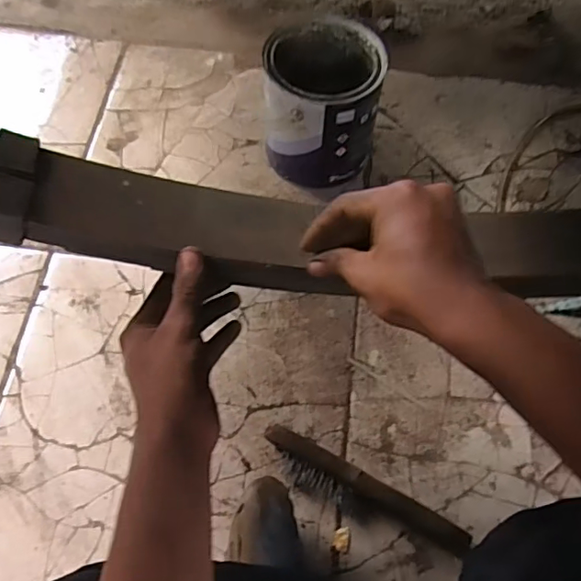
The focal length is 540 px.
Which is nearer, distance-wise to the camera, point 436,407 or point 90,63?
point 436,407

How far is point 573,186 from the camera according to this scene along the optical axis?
74.8 centimetres

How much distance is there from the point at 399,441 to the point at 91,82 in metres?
0.678

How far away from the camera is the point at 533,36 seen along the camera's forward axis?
0.871m

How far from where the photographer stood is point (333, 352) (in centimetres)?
64.7

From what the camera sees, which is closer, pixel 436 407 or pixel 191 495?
pixel 191 495

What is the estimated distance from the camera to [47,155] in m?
0.383

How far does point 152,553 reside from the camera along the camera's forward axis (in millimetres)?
305

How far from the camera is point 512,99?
0.816 m

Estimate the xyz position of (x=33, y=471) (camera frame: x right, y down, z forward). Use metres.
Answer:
(-0.279, 0.197, 0.578)

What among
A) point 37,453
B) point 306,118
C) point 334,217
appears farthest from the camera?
point 306,118

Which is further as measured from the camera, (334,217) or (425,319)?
(334,217)

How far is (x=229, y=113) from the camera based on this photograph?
0.809 m

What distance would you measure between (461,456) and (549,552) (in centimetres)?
14.9

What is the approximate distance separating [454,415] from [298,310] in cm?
22.7

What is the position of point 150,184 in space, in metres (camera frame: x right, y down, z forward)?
(-0.102, -0.077, 0.406)

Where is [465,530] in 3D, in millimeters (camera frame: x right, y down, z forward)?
(187, 255, 544)

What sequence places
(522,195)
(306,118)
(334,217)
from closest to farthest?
(334,217), (306,118), (522,195)

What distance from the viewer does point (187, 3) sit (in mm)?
907

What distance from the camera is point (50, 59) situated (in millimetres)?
847

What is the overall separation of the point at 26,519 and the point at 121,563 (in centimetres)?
31.8

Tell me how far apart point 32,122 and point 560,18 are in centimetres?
81.9

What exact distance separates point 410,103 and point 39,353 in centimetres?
61.9
